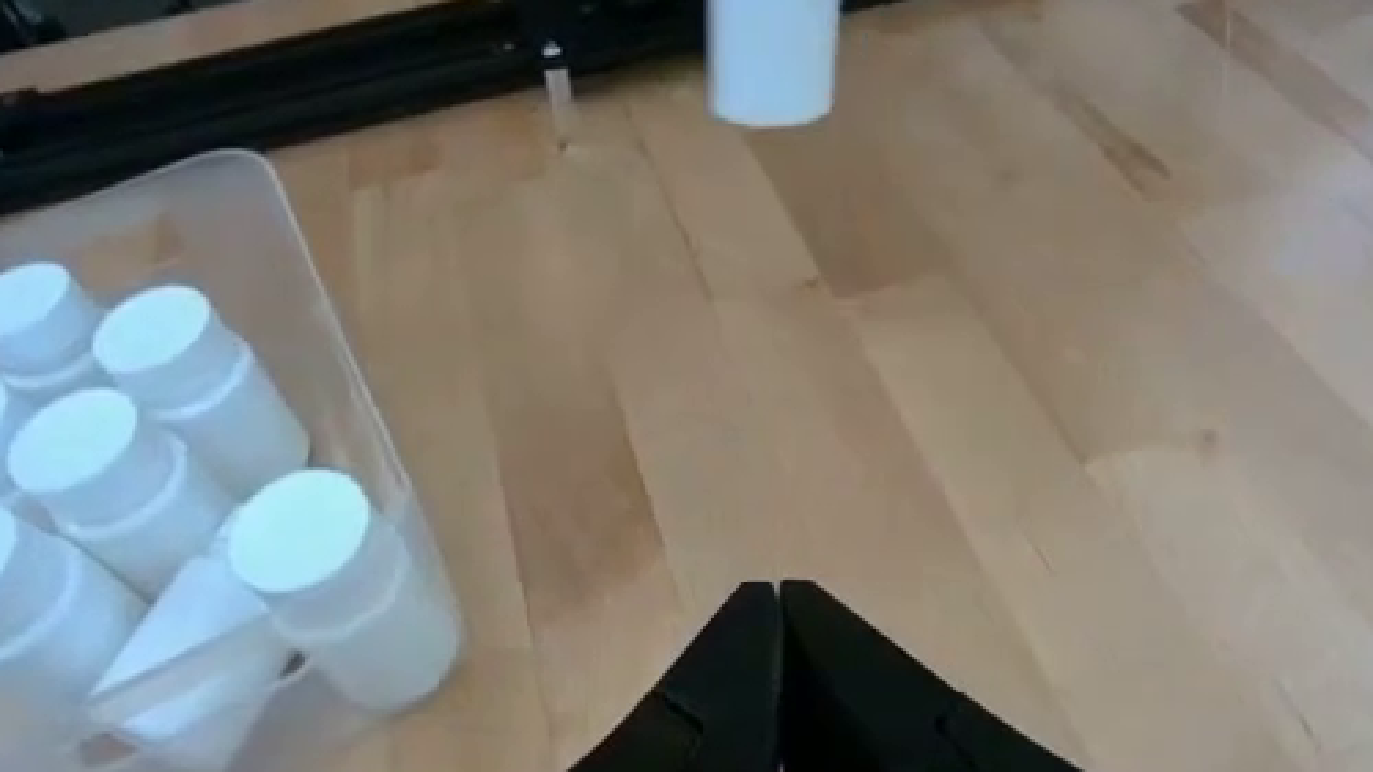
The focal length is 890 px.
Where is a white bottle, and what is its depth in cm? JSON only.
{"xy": [138, 504], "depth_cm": 25.1}
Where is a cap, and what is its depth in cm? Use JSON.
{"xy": [28, 314], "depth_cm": 27.8}
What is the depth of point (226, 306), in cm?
38.4
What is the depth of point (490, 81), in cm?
45.4
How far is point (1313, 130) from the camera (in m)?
0.381
